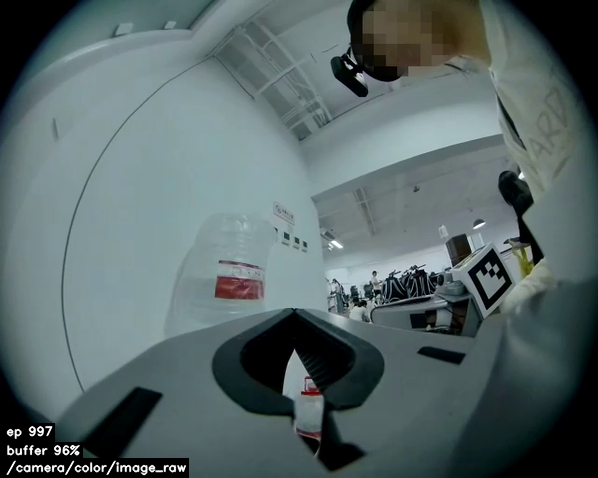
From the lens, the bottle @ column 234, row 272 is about 36.3 cm away.
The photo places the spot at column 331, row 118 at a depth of 177.9 cm.
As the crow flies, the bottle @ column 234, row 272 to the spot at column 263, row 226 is 19.8 cm.
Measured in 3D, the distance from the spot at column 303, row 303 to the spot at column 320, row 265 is 55.5 cm.
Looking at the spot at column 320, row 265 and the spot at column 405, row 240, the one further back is the spot at column 405, row 240.
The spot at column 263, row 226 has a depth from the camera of 49.7 cm.
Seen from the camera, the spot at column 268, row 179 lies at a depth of 104.7 cm.
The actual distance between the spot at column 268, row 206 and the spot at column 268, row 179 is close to 25.3 cm.
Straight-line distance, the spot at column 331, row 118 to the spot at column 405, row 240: 489.6 cm.
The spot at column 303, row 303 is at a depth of 103.9 cm.
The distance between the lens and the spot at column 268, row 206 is 97.0 cm.
